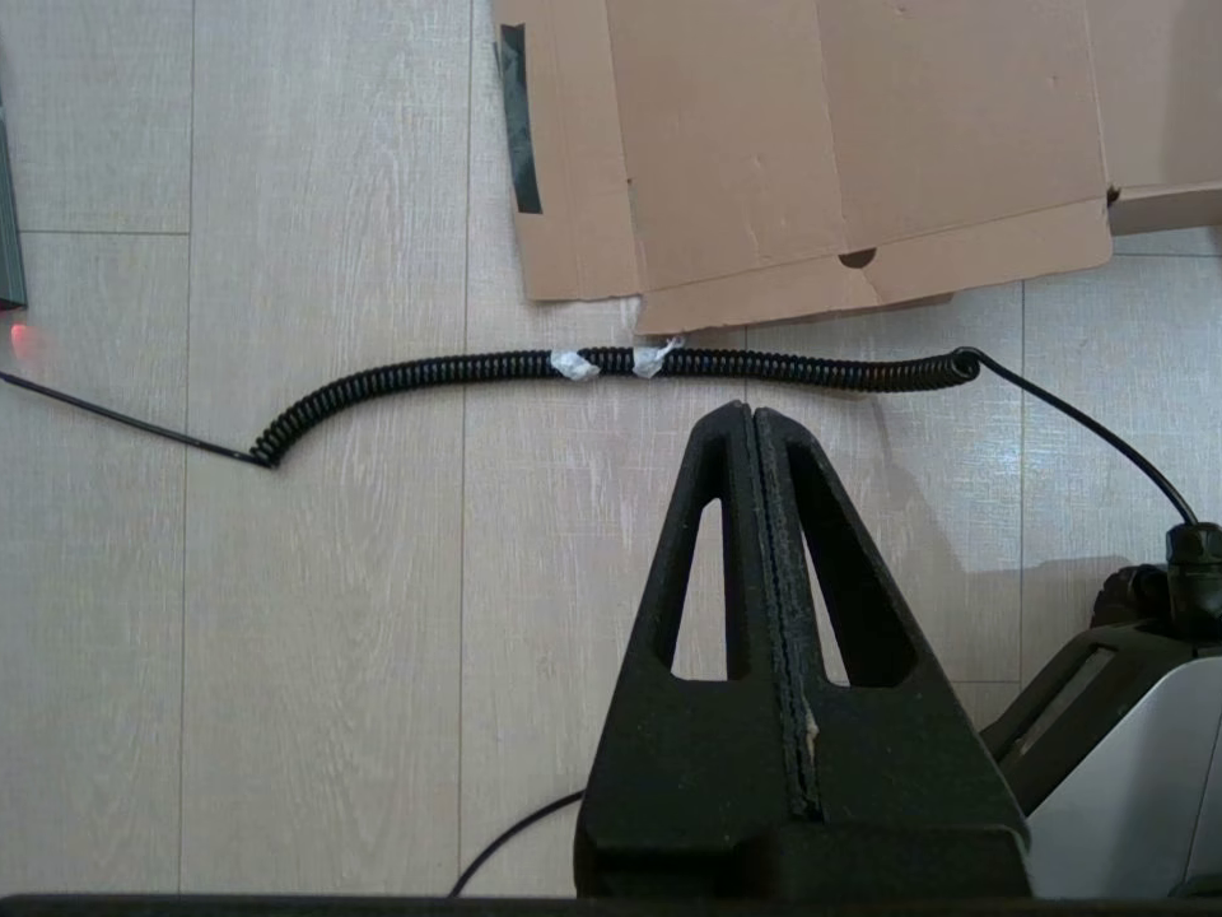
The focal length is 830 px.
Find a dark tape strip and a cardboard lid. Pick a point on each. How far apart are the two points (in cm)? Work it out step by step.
Dark tape strip: pixel (511, 49), depth ≈ 60.3 cm
Cardboard lid: pixel (806, 157), depth ≈ 56.1 cm
Difference in the image plane ≈ 23.0 cm
Depth difference = 60.3 - 56.1 = 4.2 cm
Total distance = √(difference in the image plane² + depth difference²) = √(23.0² + 4.2²) = 23.4 cm
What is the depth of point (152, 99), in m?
0.60
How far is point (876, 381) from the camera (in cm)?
56.3
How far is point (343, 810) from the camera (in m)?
0.61
